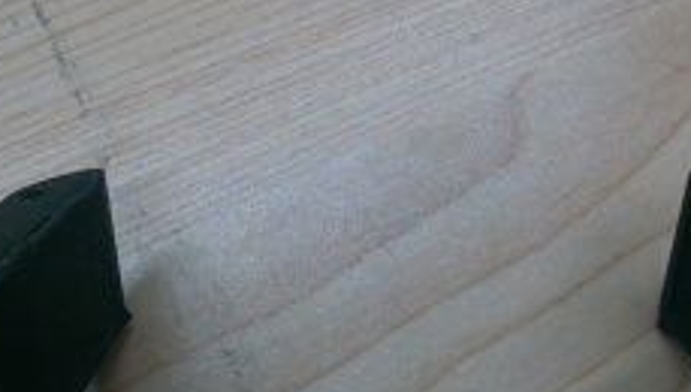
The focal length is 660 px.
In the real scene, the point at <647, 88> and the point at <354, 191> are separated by 6 cm, point to point.
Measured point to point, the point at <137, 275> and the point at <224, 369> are 2 cm apart.
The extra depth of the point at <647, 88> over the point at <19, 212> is 4 cm.
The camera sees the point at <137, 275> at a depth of 10 cm.
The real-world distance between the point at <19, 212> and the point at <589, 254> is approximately 8 cm.
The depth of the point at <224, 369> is 10 cm.
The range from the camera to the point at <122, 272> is 10 cm.
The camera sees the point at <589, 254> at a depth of 10 cm.
